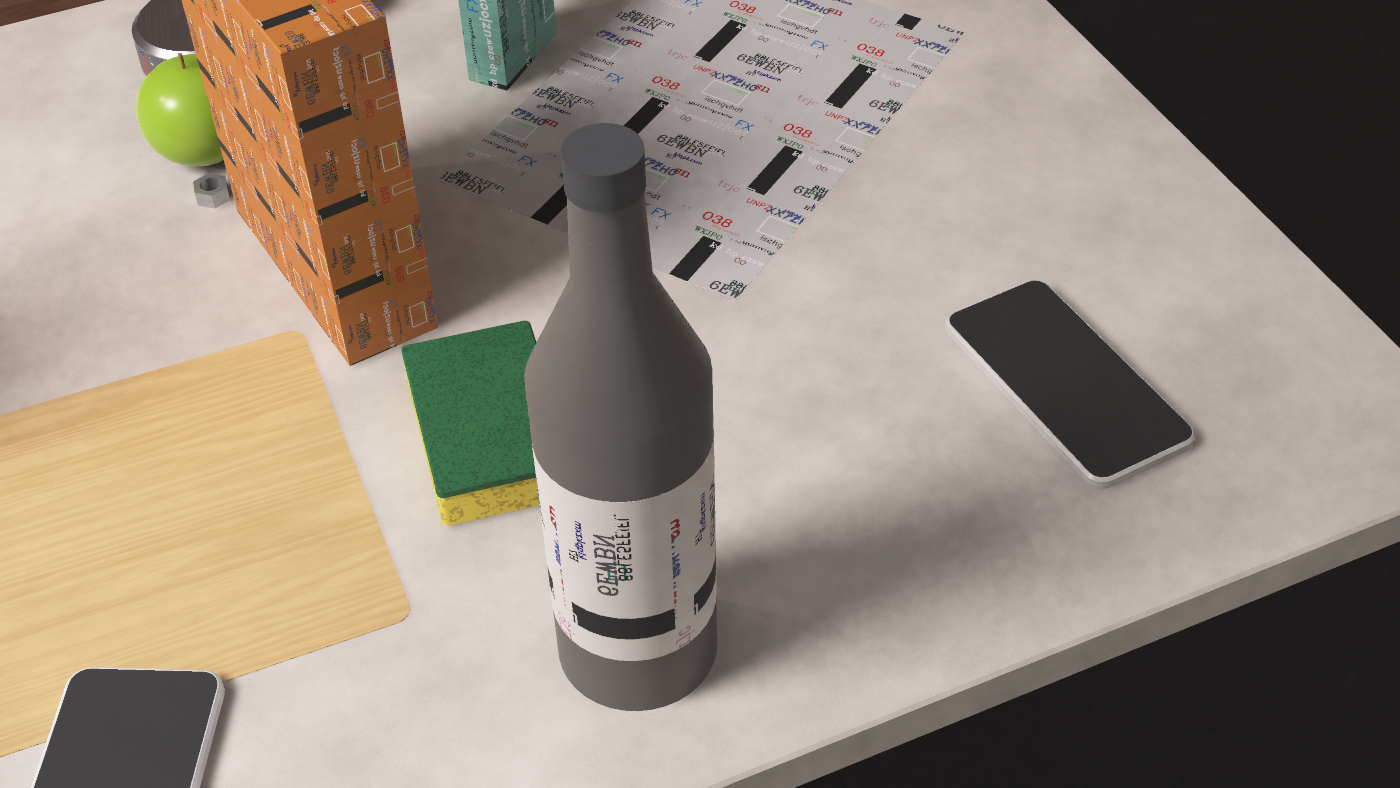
(1) Looking at this photo, what's the depth of the sponge at (x=475, y=420)?
[1] 93.8 cm
[2] 43.6 cm
[3] 202.1 cm
Solution: 1
(2) Looking at this photo, what's the depth of the nut at (x=211, y=190)?
[1] 55.4 cm
[2] 28.0 cm
[3] 109.6 cm
[4] 216.8 cm
Solution: 3
(3) Looking at this photo, what's the depth of pixel (x=1050, y=374)?
[1] 31.7 cm
[2] 172.8 cm
[3] 55.8 cm
[4] 98.2 cm
Solution: 4
(4) Looking at this photo, what's the depth of pixel (x=858, y=134)?
[1] 391.6 cm
[2] 211.1 cm
[3] 113.8 cm
Solution: 3
